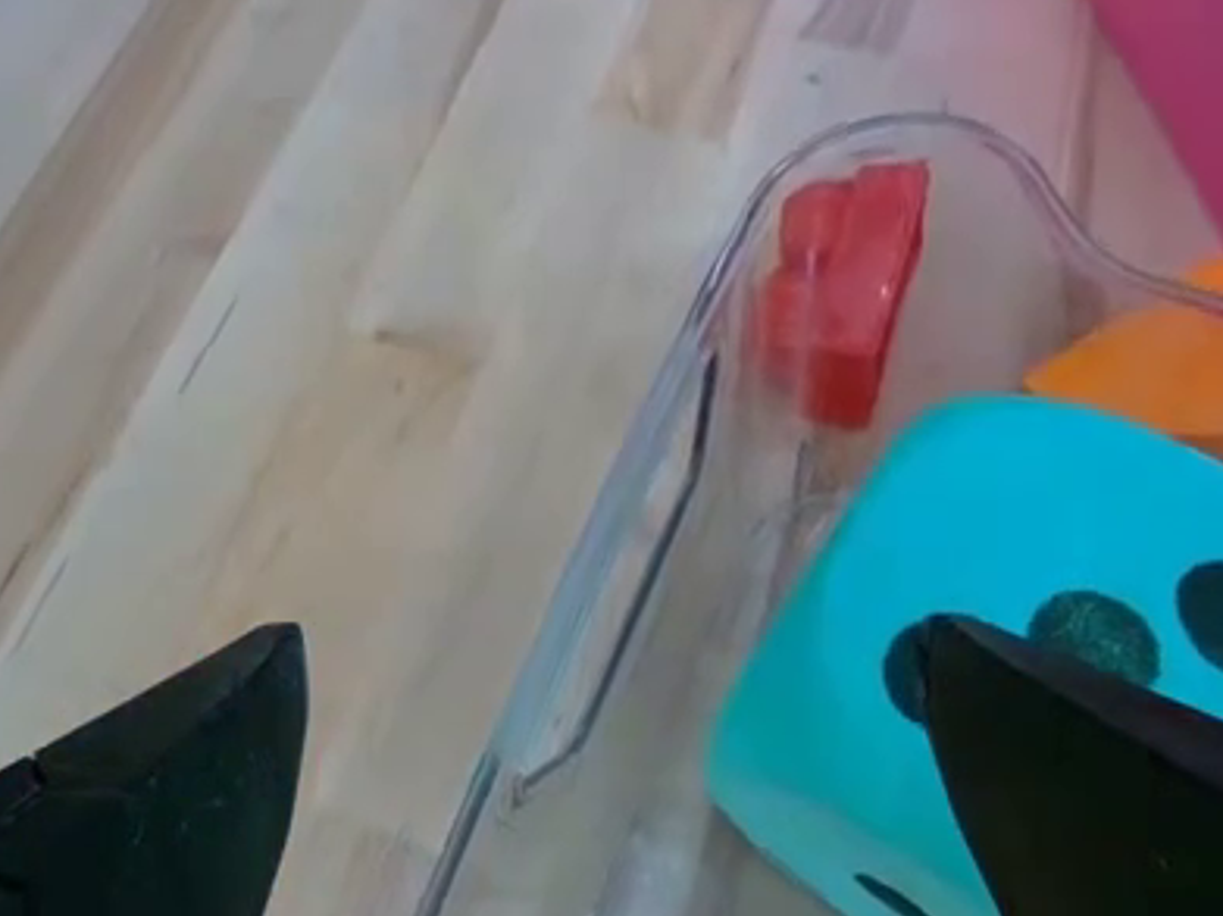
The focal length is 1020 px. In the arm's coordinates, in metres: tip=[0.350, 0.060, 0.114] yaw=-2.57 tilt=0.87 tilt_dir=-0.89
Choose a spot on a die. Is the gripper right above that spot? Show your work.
Die: at (1049, 526)
Where the gripper would land: (667, 868)
Error right in the image ≈ 0.060 m
Error up in the image ≈ 0.035 m
Image right, in the arm's axes = (cos(yaw), sin(yaw)) = (cos(-2.57), sin(-2.57)) = (-0.841, -0.541)
Image up, in the arm's axes = (-sin(yaw), cos(yaw)) = (0.541, -0.841)
Move = error right × image right + error up × image up = 0.060 × (-0.841, -0.541) + 0.035 × (0.541, -0.841) = (-0.032, -0.062) m
New position = tip + move = (0.350, 0.060) + (-0.032, -0.062) = (0.318, -0.002) m
Distance to move = √((-0.032)² + (-0.062)²) = 0.070 m
Lined up (within 0.02 m)? 0.070 ≥ 0.02, so no
